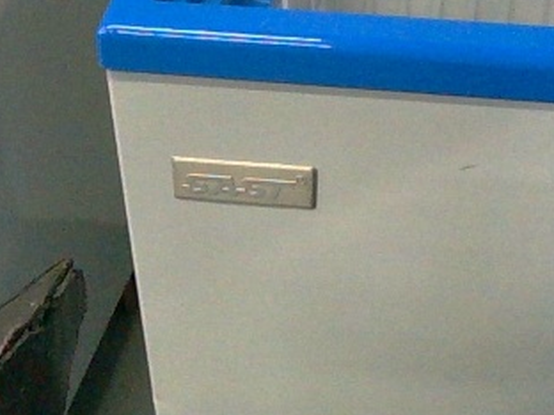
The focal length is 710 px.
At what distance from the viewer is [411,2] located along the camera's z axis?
0.854 m

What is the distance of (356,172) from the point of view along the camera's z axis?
0.343 m

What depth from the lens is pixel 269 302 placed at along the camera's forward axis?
40.1 centimetres

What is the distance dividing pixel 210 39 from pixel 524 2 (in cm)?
64.7

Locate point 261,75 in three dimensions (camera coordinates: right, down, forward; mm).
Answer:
(-7, -60, 317)

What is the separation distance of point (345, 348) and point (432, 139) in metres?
0.146

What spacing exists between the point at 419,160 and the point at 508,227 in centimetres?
5.9

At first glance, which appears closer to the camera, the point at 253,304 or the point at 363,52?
the point at 363,52

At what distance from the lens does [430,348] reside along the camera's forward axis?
404mm

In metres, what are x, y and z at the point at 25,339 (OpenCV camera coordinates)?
(-0.029, 0.015, 0.084)

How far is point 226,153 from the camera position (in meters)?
0.347

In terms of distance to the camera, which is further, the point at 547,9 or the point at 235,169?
the point at 547,9

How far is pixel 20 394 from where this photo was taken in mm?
85

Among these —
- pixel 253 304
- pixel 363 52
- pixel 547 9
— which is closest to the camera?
pixel 363 52

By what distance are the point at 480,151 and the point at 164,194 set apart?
15.9 cm

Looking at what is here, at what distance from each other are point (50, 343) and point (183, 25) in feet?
0.803

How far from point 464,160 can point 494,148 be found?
1.5cm

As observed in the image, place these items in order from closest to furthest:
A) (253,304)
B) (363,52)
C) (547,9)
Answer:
(363,52)
(253,304)
(547,9)

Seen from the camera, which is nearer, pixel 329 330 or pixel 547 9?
pixel 329 330

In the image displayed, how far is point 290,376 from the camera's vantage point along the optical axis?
0.434 m

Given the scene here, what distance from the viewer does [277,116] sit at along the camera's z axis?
0.331 metres

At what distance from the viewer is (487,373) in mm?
409

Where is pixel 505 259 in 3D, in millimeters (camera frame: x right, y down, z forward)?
(117, 26, 362)
